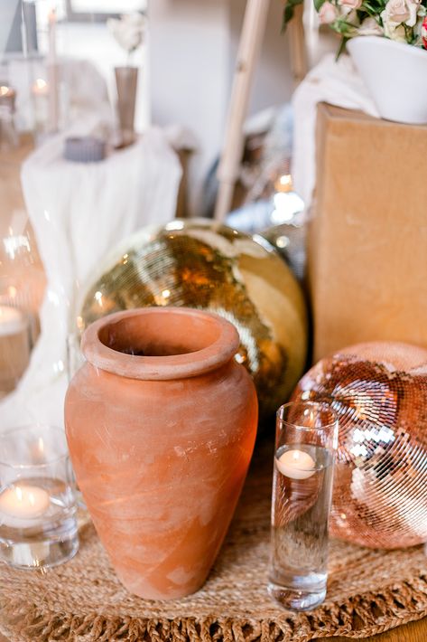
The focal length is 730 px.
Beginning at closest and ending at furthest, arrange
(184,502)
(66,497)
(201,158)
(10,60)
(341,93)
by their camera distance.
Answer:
(184,502)
(66,497)
(341,93)
(10,60)
(201,158)

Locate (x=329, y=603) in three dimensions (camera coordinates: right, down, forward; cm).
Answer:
(15, 36, 92)

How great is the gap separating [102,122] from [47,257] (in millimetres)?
621

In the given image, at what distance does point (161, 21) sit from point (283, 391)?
2.19m

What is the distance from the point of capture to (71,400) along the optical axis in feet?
2.86

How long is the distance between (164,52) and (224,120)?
1.32 feet

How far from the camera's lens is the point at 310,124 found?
4.45 feet

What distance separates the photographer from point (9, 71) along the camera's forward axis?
1666 mm

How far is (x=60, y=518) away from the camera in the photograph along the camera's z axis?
1021 mm

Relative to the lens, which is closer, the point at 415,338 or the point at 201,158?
the point at 415,338

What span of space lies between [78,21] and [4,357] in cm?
206

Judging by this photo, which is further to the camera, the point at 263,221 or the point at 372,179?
the point at 263,221

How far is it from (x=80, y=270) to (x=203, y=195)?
0.90 metres

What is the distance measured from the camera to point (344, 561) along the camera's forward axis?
3.30ft

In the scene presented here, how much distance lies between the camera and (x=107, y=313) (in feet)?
3.81

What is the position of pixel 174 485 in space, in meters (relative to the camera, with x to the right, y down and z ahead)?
(-0.04, 0.19, 0.83)

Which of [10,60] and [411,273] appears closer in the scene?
[411,273]

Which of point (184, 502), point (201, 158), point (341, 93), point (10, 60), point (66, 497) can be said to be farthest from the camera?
point (201, 158)

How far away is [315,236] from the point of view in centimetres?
128

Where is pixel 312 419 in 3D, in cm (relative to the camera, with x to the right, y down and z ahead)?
(13, 12, 92)

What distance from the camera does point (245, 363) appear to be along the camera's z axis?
45.1 inches

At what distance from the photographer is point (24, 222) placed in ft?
4.25

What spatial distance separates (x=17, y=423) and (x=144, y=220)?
0.83 meters
